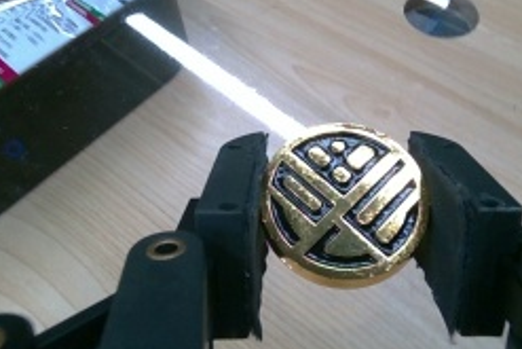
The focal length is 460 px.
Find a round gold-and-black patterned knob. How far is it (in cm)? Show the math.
Position in the image: (343, 206)
Edge pixels: (345, 125), (345, 284)
Apparent size = 284 - 125 = 159 px
Physical size ≈ 3.1 cm
Distance = focal length · physical size / apparent size = 460 · 3.1 / 159 = 9.0 cm
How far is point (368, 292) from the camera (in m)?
0.207
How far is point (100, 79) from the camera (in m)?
0.235
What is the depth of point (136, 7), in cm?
23.5
